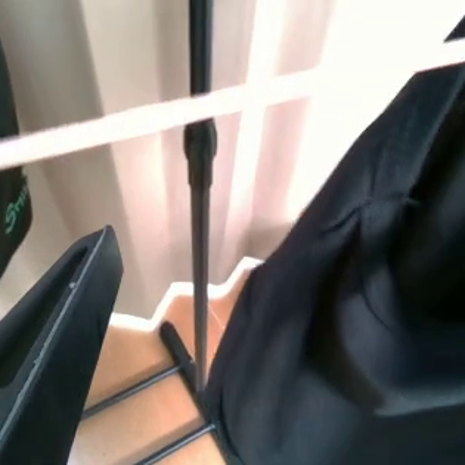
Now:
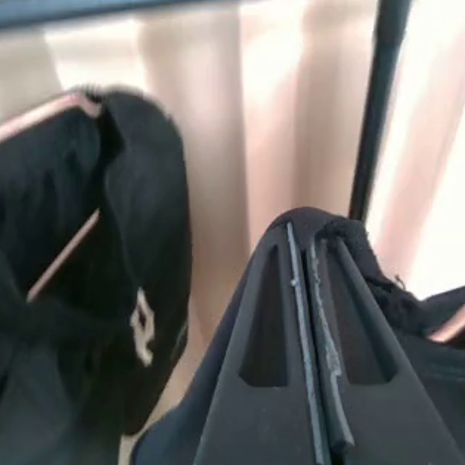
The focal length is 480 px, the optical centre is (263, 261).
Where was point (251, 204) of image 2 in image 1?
[93, 40]
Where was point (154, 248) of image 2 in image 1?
out of view
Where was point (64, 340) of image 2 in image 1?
out of view
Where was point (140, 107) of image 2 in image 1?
out of view
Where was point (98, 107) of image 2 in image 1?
out of view
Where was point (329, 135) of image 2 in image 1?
out of view
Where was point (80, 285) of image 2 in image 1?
out of view
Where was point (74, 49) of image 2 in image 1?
out of view
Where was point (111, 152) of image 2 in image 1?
out of view
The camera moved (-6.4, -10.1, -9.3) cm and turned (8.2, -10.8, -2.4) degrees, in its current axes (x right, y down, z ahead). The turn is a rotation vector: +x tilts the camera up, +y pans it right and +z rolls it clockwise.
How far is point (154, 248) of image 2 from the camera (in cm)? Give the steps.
In image 1: out of view, so can't triangulate
Depth by eye ≈ 47.4 cm
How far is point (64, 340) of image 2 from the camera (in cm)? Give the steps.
In image 1: out of view, so can't triangulate
Depth by eye ≈ 34.9 cm
